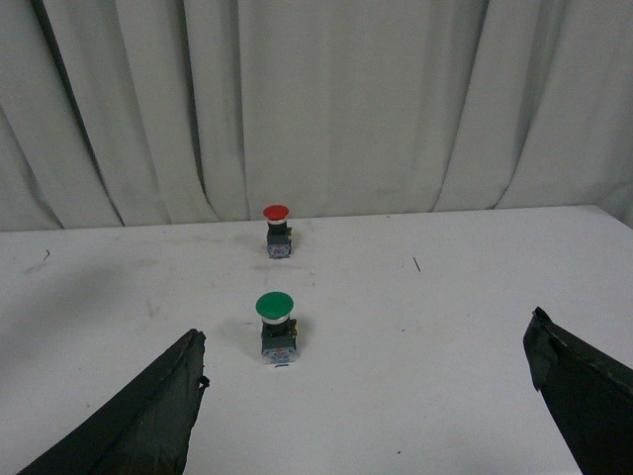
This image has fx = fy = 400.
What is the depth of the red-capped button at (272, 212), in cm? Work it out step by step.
True size ≈ 3.8 cm
Endpoints: (263, 212), (289, 212)
Apparent size = 289 − 263 = 26 px
Distance from the camera = focal length × true size ÷ apparent size = 400 × 3.8 ÷ 26 = 58.5 cm
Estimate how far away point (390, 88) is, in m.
0.583
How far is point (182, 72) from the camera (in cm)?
55.3
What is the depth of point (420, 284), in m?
0.543
